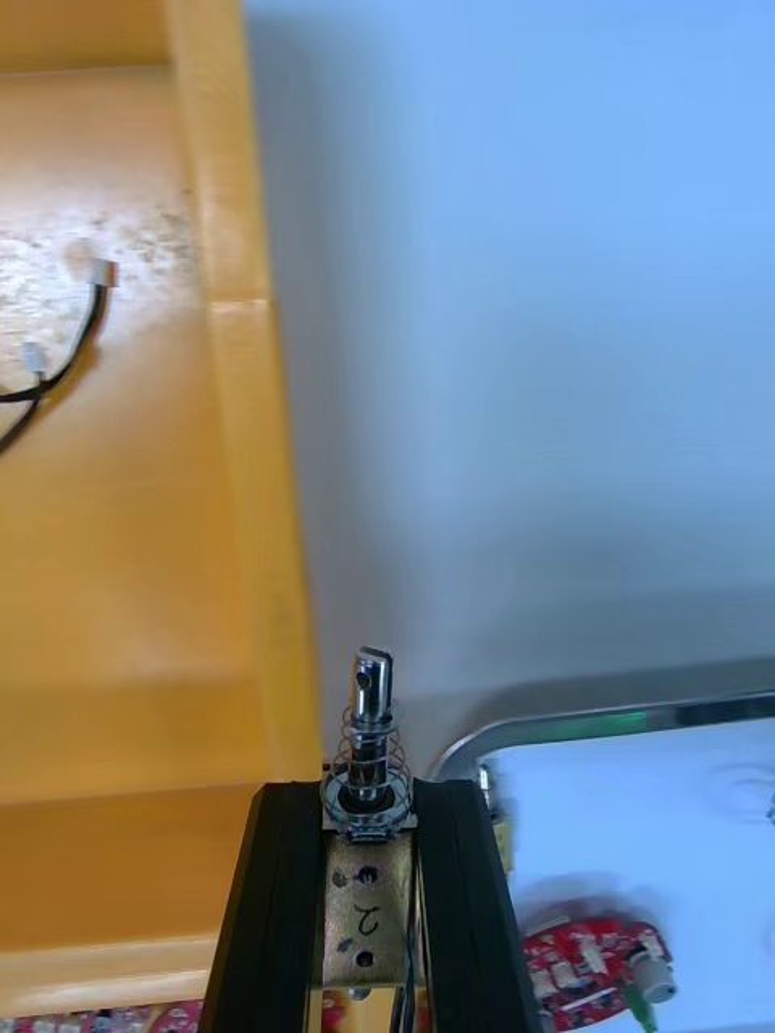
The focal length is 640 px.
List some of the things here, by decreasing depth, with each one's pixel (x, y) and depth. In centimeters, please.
1. red circuit board: [575, 969]; 29.4 cm
2. yellow plastic bin: [157, 669]; 25.2 cm
3. black cable with connector: [100, 278]; 21.0 cm

